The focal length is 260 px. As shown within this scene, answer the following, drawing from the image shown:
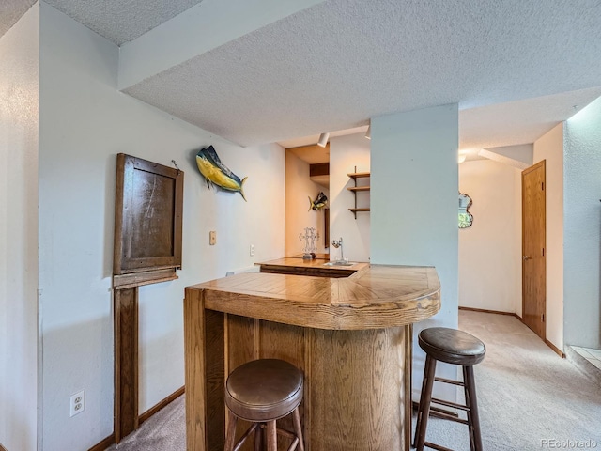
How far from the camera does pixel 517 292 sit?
3.90 m

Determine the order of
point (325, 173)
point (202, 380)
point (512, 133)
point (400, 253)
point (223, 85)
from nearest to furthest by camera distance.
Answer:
point (202, 380), point (223, 85), point (400, 253), point (512, 133), point (325, 173)

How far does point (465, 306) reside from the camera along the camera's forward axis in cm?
430

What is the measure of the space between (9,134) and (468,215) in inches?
207

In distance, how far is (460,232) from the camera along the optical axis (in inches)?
167

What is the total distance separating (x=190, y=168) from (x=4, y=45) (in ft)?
4.04

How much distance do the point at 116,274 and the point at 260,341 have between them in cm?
107

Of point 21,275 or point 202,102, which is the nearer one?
point 21,275

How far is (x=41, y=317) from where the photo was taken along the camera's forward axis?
1.33 m

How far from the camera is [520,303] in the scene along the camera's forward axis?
382 centimetres

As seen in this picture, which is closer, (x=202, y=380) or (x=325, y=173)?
(x=202, y=380)

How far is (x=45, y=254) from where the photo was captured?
135 cm

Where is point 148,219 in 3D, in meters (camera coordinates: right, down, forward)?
(-1.07, -0.04, 1.80)

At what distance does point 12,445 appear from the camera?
145 centimetres

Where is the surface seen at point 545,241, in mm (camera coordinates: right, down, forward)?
(2931, 197, 3062)

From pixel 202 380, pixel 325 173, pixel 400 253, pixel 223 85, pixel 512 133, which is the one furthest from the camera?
pixel 325 173

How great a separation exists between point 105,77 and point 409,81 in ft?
6.23

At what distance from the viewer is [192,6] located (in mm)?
1391

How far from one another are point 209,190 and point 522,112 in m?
3.14

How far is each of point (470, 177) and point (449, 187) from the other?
2932 mm

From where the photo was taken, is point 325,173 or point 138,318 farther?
point 325,173

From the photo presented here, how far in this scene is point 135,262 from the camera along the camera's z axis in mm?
1717

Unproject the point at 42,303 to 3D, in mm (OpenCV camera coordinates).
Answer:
(-1349, 406, 1338)
